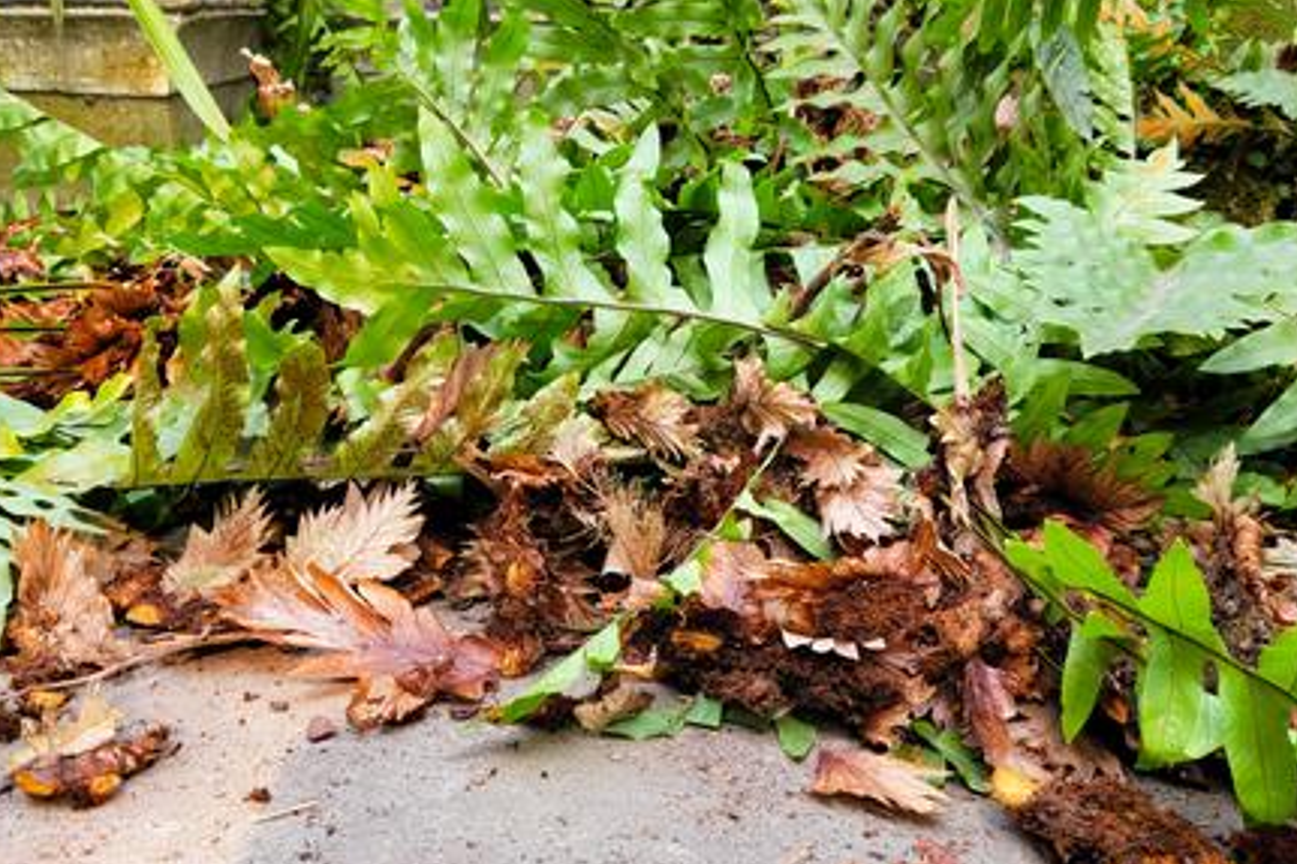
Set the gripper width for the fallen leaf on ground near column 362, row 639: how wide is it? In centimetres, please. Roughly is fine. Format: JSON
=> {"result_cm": 8}
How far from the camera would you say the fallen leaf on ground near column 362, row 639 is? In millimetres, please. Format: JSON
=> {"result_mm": 952}
